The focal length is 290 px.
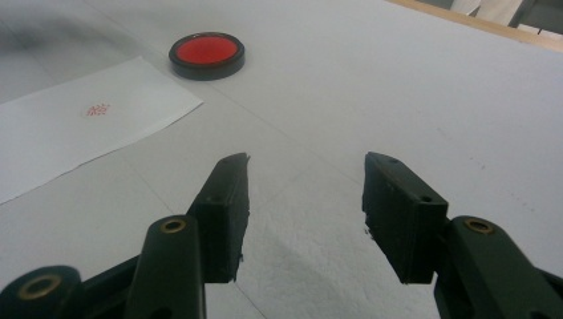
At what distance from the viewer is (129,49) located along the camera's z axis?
0.287 metres

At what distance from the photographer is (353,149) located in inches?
7.79

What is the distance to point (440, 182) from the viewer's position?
0.179 m

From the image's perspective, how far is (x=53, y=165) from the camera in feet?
0.601

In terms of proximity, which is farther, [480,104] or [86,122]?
[480,104]

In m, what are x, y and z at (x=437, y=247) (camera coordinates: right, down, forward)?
(0.039, 0.022, 0.072)

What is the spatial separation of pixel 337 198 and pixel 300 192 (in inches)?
0.87

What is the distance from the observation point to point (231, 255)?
0.076 m

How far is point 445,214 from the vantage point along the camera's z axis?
7.0cm

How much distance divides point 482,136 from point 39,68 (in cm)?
37.6

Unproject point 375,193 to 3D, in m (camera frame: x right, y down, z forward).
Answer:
(0.030, 0.011, 0.091)

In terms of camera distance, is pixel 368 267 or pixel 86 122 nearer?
pixel 368 267

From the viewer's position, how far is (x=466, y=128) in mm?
215

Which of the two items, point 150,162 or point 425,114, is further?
point 425,114

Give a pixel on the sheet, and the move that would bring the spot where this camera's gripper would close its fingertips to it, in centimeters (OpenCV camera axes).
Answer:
[81,133], offset (-15.1, -2.5, 9.1)

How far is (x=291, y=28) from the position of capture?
328mm

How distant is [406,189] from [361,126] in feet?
0.476

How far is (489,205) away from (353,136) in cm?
9.1
